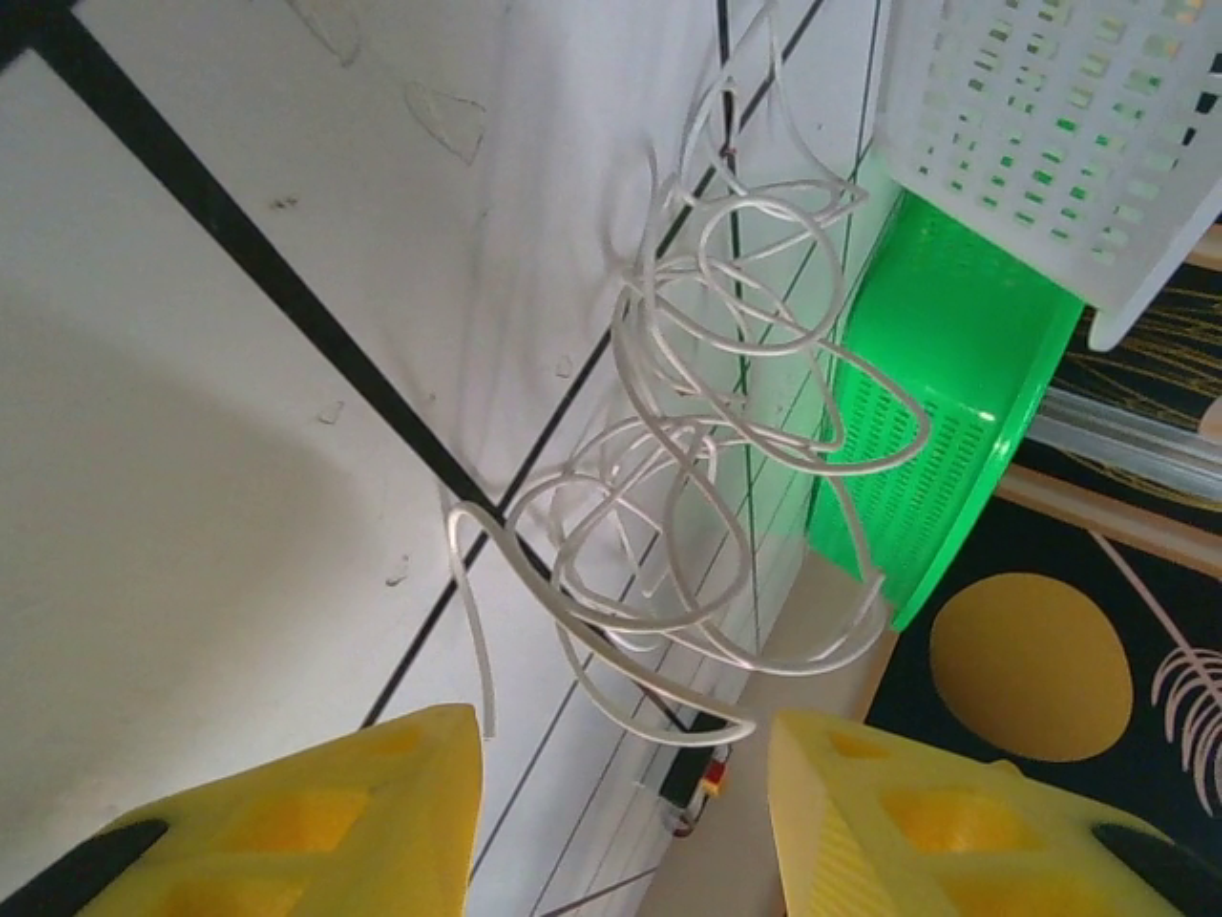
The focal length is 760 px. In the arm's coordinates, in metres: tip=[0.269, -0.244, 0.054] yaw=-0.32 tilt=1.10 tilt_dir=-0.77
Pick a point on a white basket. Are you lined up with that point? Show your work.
White basket: pixel (1058, 123)
Going straight down, the gripper lands at: (349, 585)
Error right in the picture ≈ 0.229 m
Error up in the picture ≈ -0.011 m (as if seen from straight overhead; perspective puts the point's pixel above the landing spot)
Picture right, in the arm's axes = (cos(yaw), sin(yaw)) = (cos(-0.32), sin(-0.32)) = (0.949, -0.315)
Picture up, in the arm's axes = (-sin(yaw), cos(yaw)) = (0.315, 0.949)
Move = error right * picture right + error up * picture up = 0.229 * (0.949, -0.315) + (-0.011) * (0.315, 0.949) = (0.214, -0.083) m
Goal = tip + move = (0.269, -0.244) + (0.214, -0.083) = (0.483, -0.327) m
Distance to move = sqrt(0.214^2 + (-0.083)^2) = 0.230 m
Lined up (within 0.02 m)? 0.230 >= 0.02, so no
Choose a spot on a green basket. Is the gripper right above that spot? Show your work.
Green basket: pixel (951, 316)
Going straight down, the gripper lands at: (349, 585)
Error right in the picture ≈ 0.305 m
Error up in the picture ≈ -0.139 m (as if seen from straight overhead; perspective puts the point's pixel above the landing spot)
Picture right, in the arm's axes = (cos(yaw), sin(yaw)) = (cos(-0.32), sin(-0.32)) = (0.949, -0.315)
Picture up, in the arm's axes = (-sin(yaw), cos(yaw)) = (0.315, 0.949)
Move = error right * picture right + error up * picture up = 0.305 * (0.949, -0.315) + (-0.139) * (0.315, 0.949) = (0.246, -0.228) m
Goal = tip + move = (0.269, -0.244) + (0.246, -0.228) = (0.515, -0.472) m
Distance to move = sqrt(0.246^2 + (-0.228)^2) = 0.335 m
Lined up (within 0.02 m)? 0.335 >= 0.02, so no
